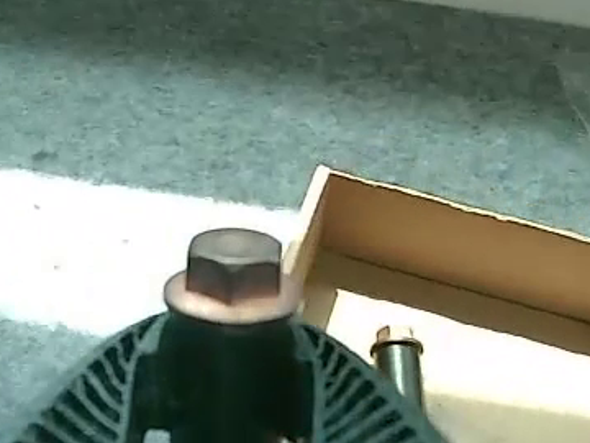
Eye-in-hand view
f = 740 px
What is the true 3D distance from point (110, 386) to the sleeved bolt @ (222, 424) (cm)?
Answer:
2.1
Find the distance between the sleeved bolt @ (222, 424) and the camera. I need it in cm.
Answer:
11.8
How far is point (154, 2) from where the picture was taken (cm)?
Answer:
43.1
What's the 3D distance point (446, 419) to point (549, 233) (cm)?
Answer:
8.0
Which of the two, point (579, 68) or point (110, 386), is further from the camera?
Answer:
point (579, 68)
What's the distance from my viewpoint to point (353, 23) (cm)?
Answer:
44.1
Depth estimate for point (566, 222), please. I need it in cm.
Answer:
35.5
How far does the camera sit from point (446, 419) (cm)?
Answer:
28.0
